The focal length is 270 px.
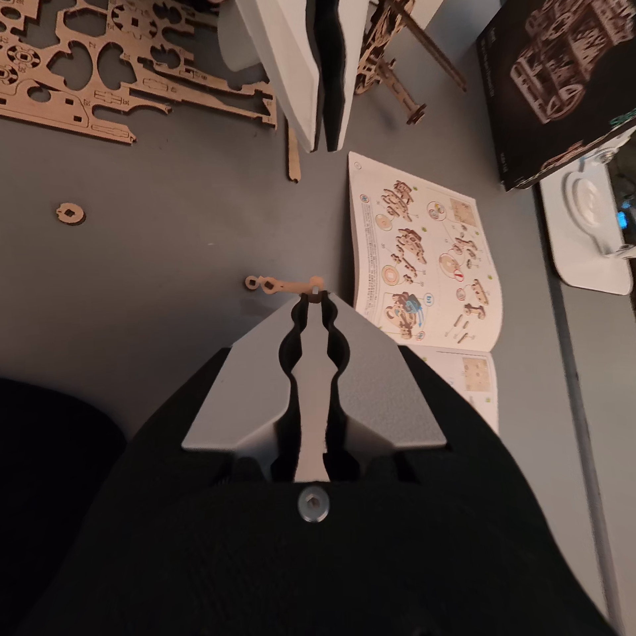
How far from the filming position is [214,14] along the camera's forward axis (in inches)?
7.33

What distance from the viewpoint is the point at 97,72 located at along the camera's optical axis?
0.15 m

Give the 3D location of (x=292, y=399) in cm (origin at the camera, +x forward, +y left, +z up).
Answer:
(7.8, 0.7, -2.4)

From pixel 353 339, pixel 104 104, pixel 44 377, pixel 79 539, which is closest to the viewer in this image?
pixel 79 539

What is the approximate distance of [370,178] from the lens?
8.41 inches

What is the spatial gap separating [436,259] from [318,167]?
0.12 m

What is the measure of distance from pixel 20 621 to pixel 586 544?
0.38m

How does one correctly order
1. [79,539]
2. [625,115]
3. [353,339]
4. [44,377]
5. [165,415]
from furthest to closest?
[625,115] > [44,377] > [353,339] > [165,415] > [79,539]

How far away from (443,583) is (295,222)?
0.18 metres

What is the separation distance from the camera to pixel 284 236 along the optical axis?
0.18 m

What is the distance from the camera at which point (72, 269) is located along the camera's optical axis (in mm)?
132

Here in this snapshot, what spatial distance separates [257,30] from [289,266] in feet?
0.35

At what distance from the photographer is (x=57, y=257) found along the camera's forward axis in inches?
5.15

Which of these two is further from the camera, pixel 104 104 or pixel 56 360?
pixel 104 104

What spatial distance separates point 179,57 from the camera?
169mm

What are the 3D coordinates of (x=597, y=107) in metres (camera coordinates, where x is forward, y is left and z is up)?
(0.214, -0.223, 0.169)

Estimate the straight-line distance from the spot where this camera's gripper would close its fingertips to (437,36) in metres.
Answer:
0.34

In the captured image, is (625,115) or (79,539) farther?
(625,115)

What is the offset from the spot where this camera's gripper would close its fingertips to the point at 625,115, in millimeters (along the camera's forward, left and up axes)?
(46, -231, 137)

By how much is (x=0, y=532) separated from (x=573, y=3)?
49.7 centimetres

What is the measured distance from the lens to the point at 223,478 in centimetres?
6.0

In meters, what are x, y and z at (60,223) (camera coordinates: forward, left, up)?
(0.133, 0.129, 0.047)

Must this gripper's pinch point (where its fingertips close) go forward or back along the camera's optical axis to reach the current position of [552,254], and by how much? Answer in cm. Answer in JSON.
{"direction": "forward", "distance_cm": 14.8}

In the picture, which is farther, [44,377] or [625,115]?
[625,115]

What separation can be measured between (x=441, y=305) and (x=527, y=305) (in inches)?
5.20

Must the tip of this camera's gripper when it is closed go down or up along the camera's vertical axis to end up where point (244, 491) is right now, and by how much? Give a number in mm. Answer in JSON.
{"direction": "down", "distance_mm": 47}

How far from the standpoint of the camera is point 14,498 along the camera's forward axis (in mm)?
98
